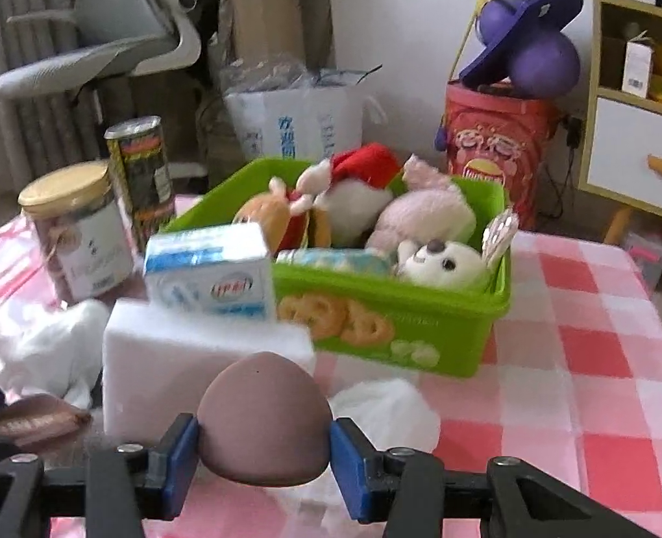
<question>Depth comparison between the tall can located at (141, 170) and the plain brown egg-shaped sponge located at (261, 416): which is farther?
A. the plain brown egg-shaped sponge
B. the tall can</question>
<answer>B</answer>
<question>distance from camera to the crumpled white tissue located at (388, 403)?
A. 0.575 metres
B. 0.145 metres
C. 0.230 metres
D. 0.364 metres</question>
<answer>C</answer>
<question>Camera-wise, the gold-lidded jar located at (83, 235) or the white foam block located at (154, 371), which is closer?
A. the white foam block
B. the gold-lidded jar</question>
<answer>A</answer>
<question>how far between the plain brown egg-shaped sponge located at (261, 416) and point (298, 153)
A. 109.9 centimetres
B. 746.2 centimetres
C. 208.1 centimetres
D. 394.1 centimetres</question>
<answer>A</answer>
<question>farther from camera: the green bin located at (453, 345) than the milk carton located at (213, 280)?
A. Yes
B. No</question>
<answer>A</answer>
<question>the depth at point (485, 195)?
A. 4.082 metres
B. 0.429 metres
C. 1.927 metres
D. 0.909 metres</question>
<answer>B</answer>
